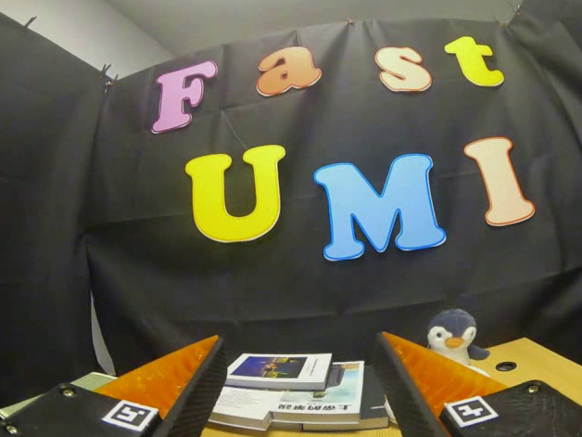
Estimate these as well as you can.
1. Find a small plush penguin and give the pixel.
(455, 336)
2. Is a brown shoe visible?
No
3. what is distance of the point at (96, 178) to the camera
(in centimetres) Roughly is fine. Spell it out.
One hundred two centimetres
